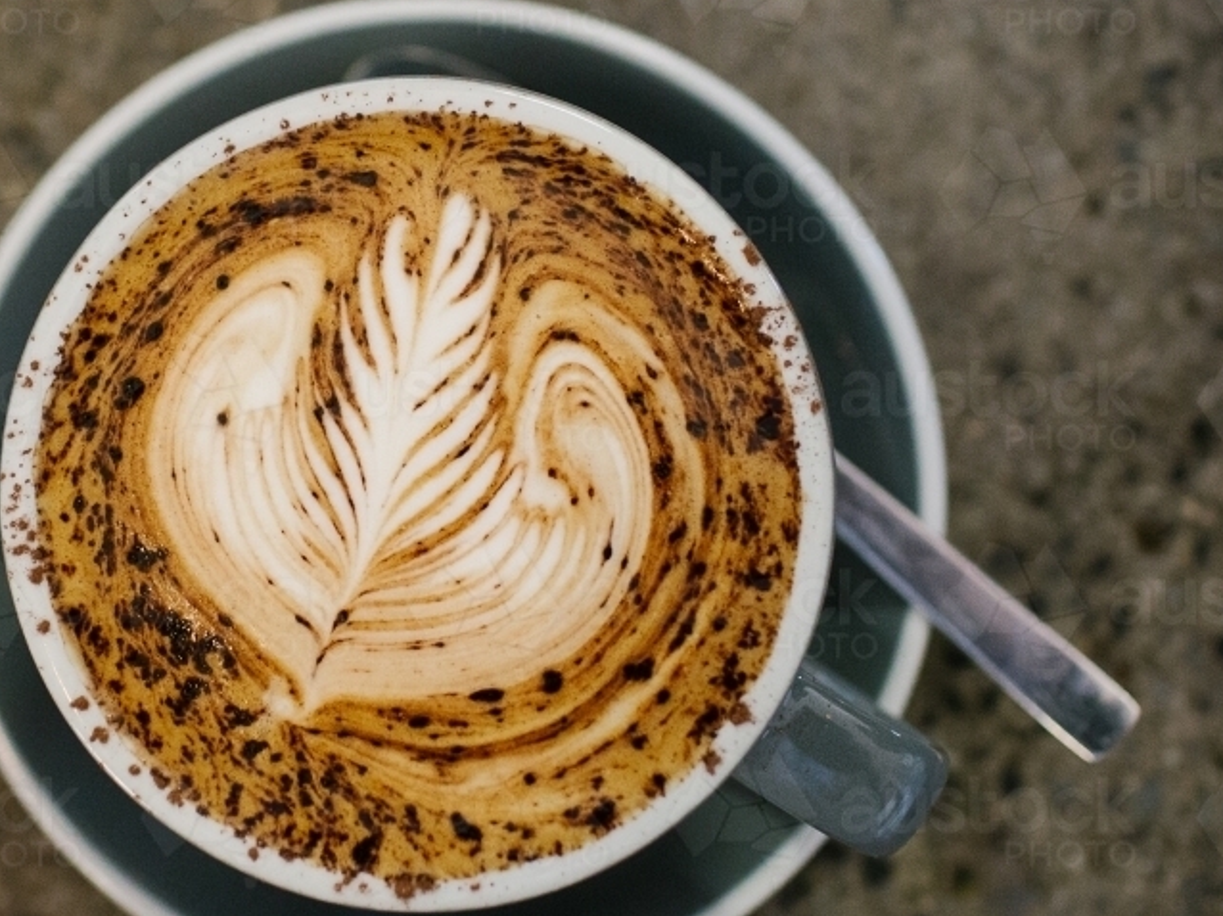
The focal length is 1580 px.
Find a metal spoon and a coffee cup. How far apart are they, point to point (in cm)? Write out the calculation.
Metal spoon: at (915, 556), depth ≈ 23.3 cm
Coffee cup: at (784, 698), depth ≈ 20.2 cm
Gap across the image ≈ 2.8 cm
Depth gap = 23.3 - 20.2 = 3.1 cm
Straight-line distance = sqrt(gap across the image^2 + depth gap^2) = sqrt(2.8^2 + 3.1^2) = 4.2 cm
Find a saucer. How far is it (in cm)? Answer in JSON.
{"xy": [625, 892], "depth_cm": 23.1}
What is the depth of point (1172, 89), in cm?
28.3
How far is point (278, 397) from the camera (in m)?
0.19
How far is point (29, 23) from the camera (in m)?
0.28
